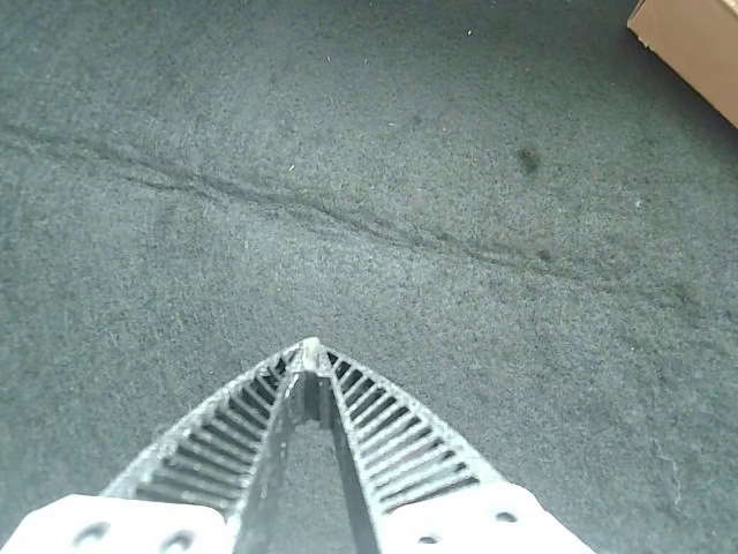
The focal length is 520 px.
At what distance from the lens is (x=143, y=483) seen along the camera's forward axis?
3.26 inches

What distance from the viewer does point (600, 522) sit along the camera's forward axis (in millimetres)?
163

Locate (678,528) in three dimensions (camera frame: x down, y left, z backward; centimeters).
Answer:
(8.2, -10.1, -16.6)

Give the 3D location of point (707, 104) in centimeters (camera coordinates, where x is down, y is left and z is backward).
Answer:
(-7.6, -15.7, -23.6)

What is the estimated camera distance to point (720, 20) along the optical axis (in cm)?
21.2

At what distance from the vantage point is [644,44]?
0.245 m

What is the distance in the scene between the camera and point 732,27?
0.210 meters

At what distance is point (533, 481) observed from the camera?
16.4cm

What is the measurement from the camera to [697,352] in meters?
0.192

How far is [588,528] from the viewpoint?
0.161 metres
